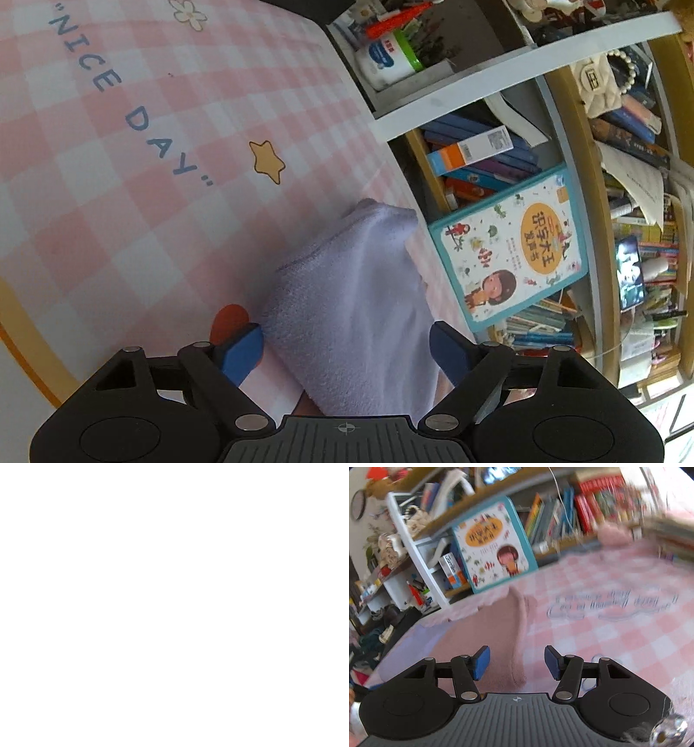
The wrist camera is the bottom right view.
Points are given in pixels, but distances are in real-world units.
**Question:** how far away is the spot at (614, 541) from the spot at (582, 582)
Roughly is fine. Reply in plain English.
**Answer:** The actual distance between the spot at (582, 582) and the spot at (614, 541) is close to 9 inches.

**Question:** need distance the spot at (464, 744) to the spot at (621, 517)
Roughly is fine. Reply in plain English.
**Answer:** In the real scene, the spot at (464, 744) and the spot at (621, 517) are separated by 25 inches, point to point.

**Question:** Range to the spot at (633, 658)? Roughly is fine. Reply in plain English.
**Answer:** Relative to the camera, the spot at (633, 658) sits at a depth of 4 inches.

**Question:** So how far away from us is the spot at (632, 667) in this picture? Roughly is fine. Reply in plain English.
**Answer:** The distance from the camera to the spot at (632, 667) is 4 inches.

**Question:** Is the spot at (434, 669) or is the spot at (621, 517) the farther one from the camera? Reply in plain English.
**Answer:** Of the spot at (434, 669) and the spot at (621, 517), the more distant from the viewpoint is the spot at (621, 517).

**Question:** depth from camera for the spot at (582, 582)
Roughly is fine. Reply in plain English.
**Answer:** The spot at (582, 582) has a depth from the camera of 11 inches.

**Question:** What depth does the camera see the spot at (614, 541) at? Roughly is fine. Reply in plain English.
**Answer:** The distance between the lens and the spot at (614, 541) is 14 inches.

